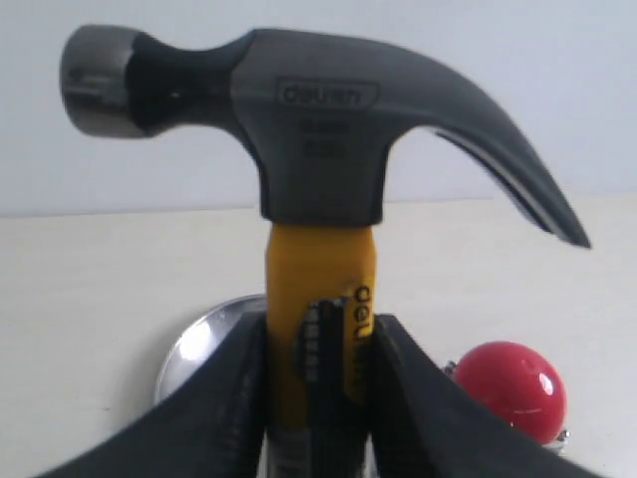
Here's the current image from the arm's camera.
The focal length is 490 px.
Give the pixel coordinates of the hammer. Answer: (318, 169)
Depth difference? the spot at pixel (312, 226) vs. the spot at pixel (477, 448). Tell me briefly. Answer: Looks like 31 millimeters.
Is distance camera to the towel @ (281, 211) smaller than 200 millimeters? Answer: I don't see the towel anywhere in the frame.
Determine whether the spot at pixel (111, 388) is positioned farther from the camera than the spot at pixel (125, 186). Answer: nope
